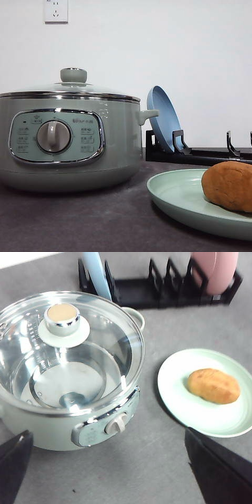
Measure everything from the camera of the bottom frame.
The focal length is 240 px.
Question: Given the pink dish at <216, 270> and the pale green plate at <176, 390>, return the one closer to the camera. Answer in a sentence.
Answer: Of the pink dish at <216, 270> and the pale green plate at <176, 390>, the shallower in depth is the pale green plate.

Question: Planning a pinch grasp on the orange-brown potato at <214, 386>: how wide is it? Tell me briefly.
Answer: Width-wise, the orange-brown potato at <214, 386> comes in at 6.2cm.

